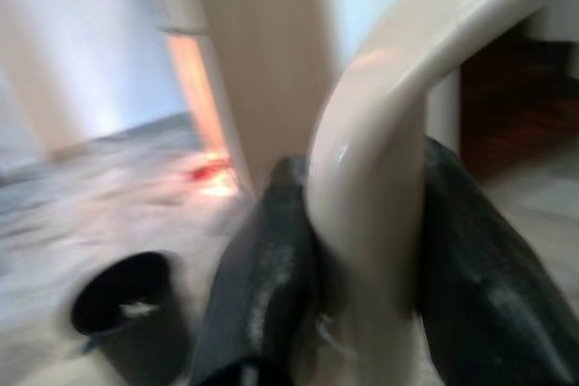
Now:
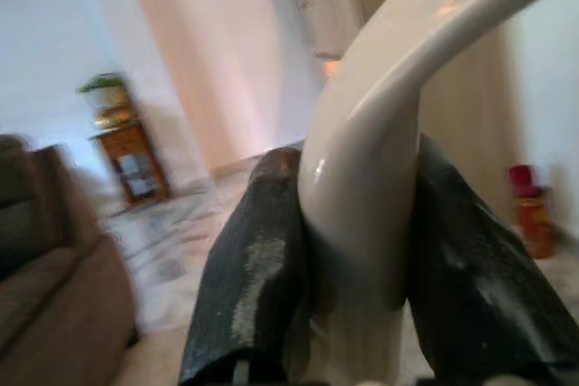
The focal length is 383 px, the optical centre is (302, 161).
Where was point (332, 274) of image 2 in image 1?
on the gripper
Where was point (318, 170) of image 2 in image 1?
moved
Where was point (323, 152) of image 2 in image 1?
moved
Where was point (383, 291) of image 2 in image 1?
on the gripper
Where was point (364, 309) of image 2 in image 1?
on the gripper
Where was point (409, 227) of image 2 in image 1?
on the gripper
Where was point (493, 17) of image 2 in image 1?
on the gripper
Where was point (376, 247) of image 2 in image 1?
on the gripper
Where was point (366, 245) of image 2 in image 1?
on the gripper
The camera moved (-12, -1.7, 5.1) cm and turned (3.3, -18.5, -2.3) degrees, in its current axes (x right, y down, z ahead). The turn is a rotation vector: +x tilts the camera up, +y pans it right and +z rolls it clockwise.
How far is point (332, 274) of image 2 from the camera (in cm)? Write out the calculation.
In image 1: it moves with the camera, so can't triangulate
Estimated depth ≈ 7.0 cm
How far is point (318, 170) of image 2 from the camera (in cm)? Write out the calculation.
In image 1: it moved, so can't triangulate
Estimated depth ≈ 6.3 cm
